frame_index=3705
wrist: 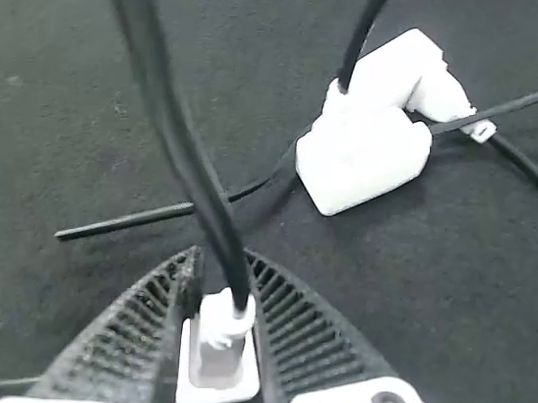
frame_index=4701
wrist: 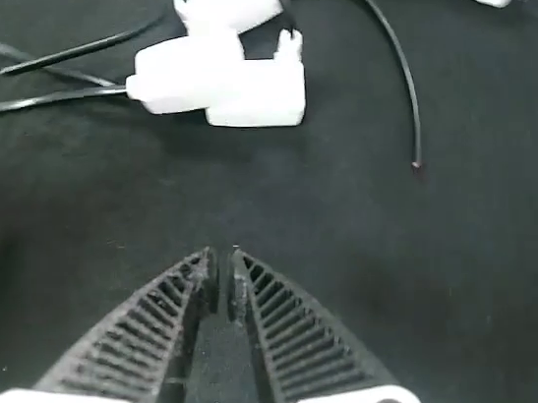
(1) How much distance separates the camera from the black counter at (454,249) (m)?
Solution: 0.225
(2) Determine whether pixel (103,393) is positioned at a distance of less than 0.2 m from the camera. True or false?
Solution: True.
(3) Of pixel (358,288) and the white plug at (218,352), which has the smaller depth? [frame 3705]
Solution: white plug at (218,352)
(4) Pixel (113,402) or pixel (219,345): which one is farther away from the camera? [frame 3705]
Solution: pixel (219,345)
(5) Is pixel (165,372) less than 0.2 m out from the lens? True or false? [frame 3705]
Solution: True.
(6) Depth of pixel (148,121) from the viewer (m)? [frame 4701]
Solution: 0.230
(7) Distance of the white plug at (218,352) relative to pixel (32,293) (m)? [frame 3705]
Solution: 0.091
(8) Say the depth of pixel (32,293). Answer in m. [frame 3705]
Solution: 0.165
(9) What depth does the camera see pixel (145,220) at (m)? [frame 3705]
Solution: 0.178
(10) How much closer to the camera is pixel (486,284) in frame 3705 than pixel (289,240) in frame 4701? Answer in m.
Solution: 0.050
